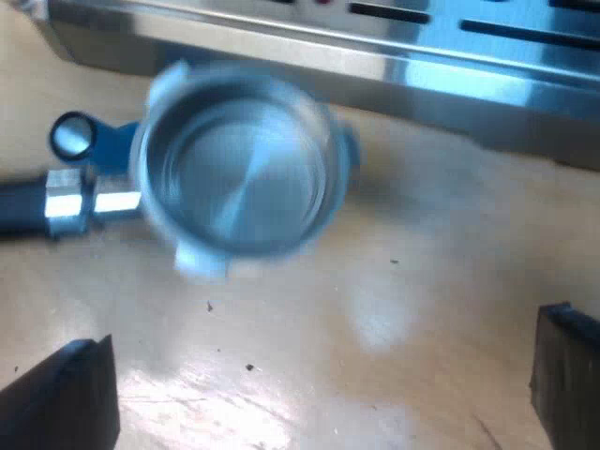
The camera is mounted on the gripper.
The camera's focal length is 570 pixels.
Operator: i wonder if the brushed-metal round basket near (x=239, y=169) is wider than 13 cm
(yes/no)
Robot: No.
Operator: Which is farther out, the shiny steel espresso machine near (x=394, y=70) or the brushed-metal round basket near (x=239, y=169)? Reply in plain English.
Robot: Of the two, the shiny steel espresso machine near (x=394, y=70) and the brushed-metal round basket near (x=239, y=169), the farther is the shiny steel espresso machine.
